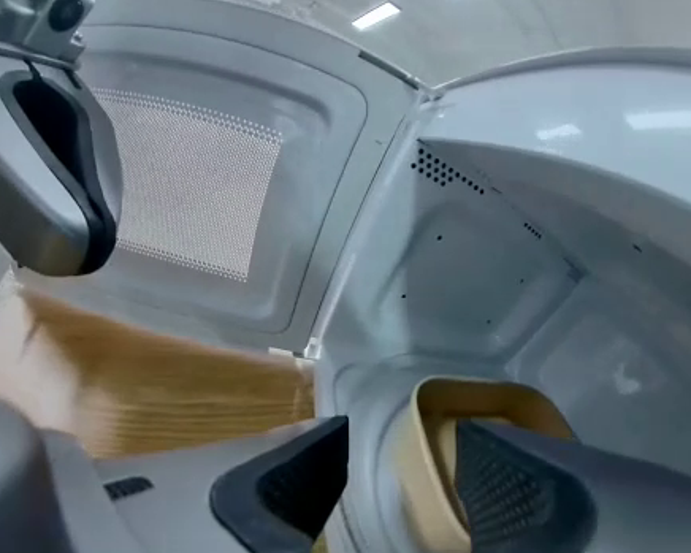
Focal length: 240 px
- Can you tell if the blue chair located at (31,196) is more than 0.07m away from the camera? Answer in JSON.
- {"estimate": null}
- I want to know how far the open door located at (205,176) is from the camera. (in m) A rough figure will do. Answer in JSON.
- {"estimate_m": 0.15}
